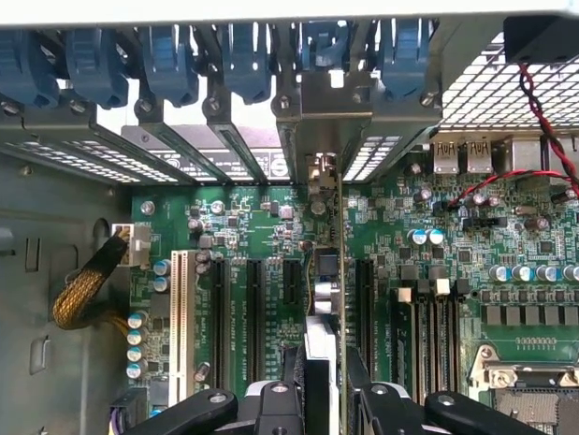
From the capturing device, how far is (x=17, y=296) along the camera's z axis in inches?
5.62

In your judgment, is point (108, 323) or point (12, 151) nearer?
point (12, 151)

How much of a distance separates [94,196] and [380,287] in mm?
164

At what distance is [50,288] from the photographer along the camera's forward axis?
16.1 cm

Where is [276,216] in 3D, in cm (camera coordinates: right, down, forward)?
(-0.8, 0.0, 21.5)

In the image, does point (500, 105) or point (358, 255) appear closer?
point (500, 105)

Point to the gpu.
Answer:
(327, 273)

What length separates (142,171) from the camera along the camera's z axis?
17.9 centimetres

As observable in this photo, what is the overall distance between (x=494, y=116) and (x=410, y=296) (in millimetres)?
93

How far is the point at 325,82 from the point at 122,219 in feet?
0.541

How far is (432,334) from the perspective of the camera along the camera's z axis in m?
0.203

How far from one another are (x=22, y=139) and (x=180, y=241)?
107 millimetres

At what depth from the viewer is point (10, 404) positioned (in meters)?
0.139

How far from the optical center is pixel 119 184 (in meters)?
0.209

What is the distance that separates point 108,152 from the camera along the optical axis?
0.463 ft

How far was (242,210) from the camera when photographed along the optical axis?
0.216 meters

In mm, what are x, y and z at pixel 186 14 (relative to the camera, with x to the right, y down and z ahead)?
(-19, -37, 66)

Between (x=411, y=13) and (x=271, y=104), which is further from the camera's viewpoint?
(x=271, y=104)
